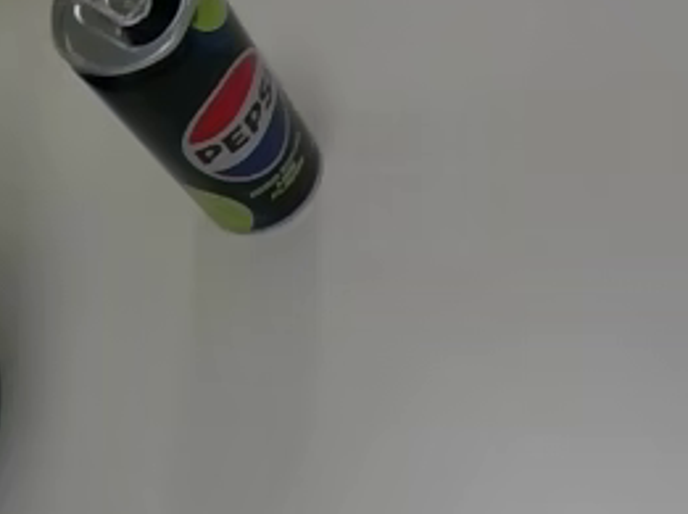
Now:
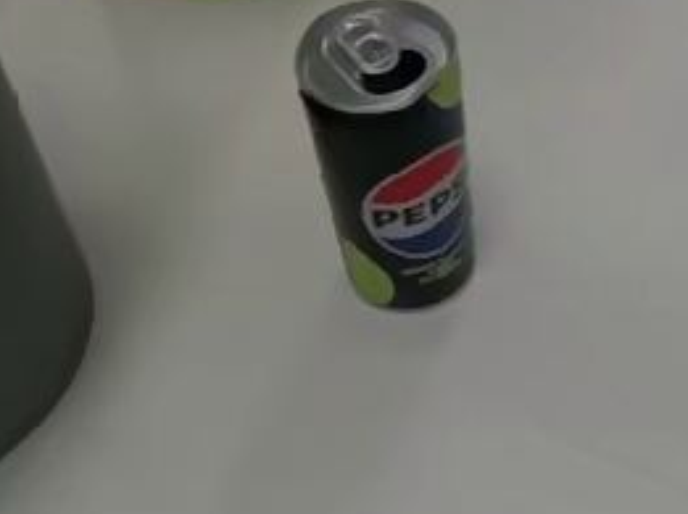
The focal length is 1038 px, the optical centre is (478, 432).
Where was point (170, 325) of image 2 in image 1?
[64, 325]
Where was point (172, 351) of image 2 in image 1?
[77, 349]
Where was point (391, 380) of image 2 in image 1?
[285, 299]
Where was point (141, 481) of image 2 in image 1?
[99, 479]
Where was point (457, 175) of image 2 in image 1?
[260, 84]
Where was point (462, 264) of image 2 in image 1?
[307, 161]
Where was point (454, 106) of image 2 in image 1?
[225, 24]
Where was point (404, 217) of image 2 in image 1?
[227, 146]
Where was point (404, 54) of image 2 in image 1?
out of view
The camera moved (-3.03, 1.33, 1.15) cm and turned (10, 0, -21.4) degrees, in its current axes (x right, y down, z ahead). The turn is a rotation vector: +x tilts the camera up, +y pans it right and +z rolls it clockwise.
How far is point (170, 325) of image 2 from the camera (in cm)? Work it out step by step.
Match in image 1: (64, 325)
Lens distortion: small
Corrected for the turn = (64, 325) rotated by (-10, 0, 21.4) degrees = (104, 361)
Shift in x = 104 − 170 = -66 px
Pixels from centre = 104 − 478 = -374 px
Depth = (focal length × move right − pixels from centre × move ahead) ÷ shift = (1038 × (-3.03) − (-374) × 1.15) ÷ (-66) = (-3145.14 − (-430.1)) ÷ (-66) = -2715.04 ÷ (-66) = 41.1 cm
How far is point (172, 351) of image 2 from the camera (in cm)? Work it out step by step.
Match in image 1: (77, 349)
Lens distortion: small
Corrected for the turn = (77, 349) rotated by (-10, 0, 21.4) degrees = (105, 387)
Shift in x = 105 − 172 = -67 px
Pixels from centre = 105 − 478 = -373 px
Depth = (focal length × move right − pixels from centre × move ahead) ÷ shift = (1038 × (-3.03) − (-373) × 1.15) ÷ (-67) = (-3145.14 − (-428.95)) ÷ (-67) = -2716.19 ÷ (-67) = 40.5 cm
